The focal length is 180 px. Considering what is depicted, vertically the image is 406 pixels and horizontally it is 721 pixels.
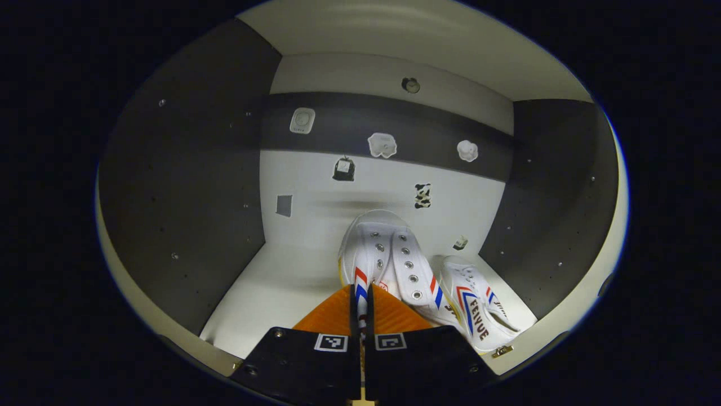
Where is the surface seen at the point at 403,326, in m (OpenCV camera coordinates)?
(0.023, 0.074, 0.074)

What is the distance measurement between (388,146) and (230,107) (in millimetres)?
267

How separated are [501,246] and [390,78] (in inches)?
18.35

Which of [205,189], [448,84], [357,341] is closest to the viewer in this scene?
[357,341]

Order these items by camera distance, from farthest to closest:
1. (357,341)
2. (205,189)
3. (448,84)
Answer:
(448,84) → (205,189) → (357,341)

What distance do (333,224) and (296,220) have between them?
0.241 feet

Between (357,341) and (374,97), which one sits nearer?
(357,341)

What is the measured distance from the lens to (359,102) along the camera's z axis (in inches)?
10.69

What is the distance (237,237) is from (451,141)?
1.409 ft

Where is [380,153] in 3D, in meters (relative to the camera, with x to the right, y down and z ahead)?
(0.037, -0.107, 0.311)

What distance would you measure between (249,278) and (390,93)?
0.439 meters

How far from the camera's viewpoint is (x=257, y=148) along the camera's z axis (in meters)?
0.257

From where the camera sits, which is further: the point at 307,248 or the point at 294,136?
the point at 307,248

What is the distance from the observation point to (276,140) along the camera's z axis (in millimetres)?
276

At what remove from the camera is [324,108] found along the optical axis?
0.268m

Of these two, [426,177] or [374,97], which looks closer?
[374,97]

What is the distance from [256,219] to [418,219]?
0.321m

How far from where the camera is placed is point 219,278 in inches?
6.40

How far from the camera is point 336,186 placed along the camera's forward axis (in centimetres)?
32.2

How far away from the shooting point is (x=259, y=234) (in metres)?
0.306

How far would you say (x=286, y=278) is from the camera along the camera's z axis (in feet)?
0.832

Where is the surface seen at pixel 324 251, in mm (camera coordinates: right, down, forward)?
(-73, 108, 360)

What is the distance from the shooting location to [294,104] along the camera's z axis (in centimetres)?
25.7
